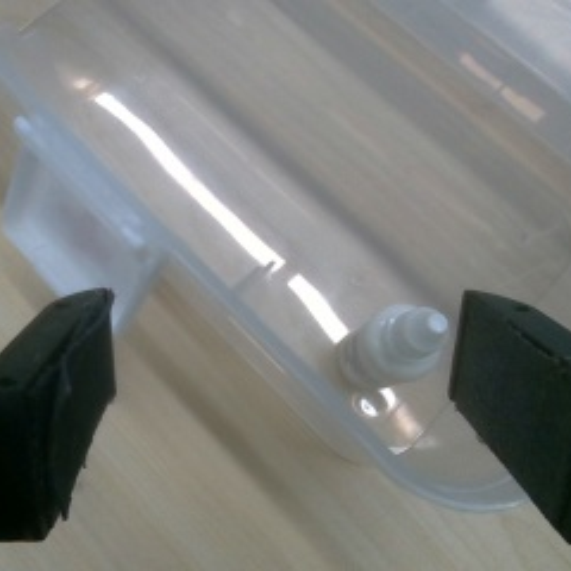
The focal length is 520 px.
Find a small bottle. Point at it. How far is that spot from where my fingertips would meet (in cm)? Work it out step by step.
Where the fingertips would meet: at (275, 315), depth ≈ 11.2 cm
Small bottle: at (391, 350), depth ≈ 19.0 cm
Forward = object depth − fingertip depth = 19.0 − 11.2 = 7.8 cm
Right of the fingertips ≈ 4.9 cm
Down from the fingertips ≈ 1.8 cm
Distance = √(forward² + right² + down²) = √(7.8² + 4.9² + 1.8²) = 9.4 cm
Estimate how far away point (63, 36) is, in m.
0.294
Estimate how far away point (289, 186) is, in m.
0.273
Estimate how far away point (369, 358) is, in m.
0.203
